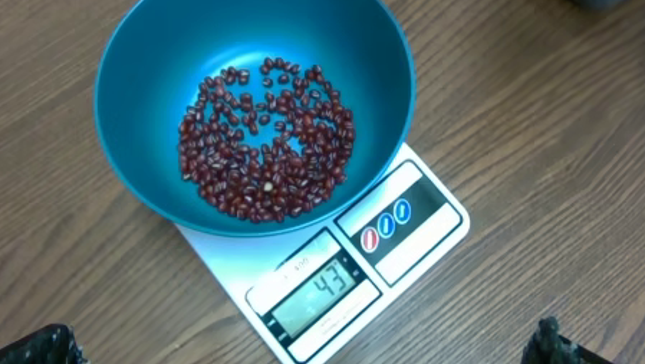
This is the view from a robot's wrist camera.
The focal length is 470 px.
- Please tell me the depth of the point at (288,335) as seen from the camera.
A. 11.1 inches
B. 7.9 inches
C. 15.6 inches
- A.
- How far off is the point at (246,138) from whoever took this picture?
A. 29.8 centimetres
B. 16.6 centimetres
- A.
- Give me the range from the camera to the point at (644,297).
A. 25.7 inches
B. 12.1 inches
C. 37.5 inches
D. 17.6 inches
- B.
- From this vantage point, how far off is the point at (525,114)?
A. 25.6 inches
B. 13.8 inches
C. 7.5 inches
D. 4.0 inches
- B.
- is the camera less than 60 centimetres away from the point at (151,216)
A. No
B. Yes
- B.
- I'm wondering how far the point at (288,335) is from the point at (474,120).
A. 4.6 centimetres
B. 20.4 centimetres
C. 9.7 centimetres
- B.
